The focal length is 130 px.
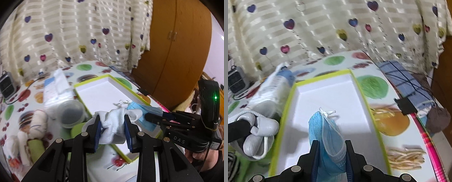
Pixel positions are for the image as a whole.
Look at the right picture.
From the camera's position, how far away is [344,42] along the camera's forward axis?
674 millimetres

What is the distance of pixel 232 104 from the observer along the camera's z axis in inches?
17.09

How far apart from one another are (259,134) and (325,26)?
2.050ft

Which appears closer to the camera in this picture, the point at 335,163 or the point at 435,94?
the point at 335,163

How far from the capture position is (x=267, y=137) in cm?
12.4

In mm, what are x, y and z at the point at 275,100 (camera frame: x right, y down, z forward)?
(-133, 16, 239)

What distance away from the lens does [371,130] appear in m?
0.187

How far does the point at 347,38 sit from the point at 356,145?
23.68 inches

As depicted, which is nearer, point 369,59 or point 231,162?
point 231,162

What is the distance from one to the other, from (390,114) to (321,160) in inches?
6.36

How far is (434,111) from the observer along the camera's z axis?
501 mm

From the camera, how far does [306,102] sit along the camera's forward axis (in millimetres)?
294

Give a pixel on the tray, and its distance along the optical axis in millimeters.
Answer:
(287,106), 252 millimeters

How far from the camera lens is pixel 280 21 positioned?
56.1 cm

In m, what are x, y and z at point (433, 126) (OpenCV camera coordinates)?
(0.471, 0.150, 0.487)

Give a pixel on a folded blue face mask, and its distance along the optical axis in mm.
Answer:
(329, 141), 107 mm

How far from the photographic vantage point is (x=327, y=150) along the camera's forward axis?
0.098 m

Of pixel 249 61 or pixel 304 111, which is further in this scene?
pixel 249 61

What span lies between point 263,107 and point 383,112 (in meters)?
0.230
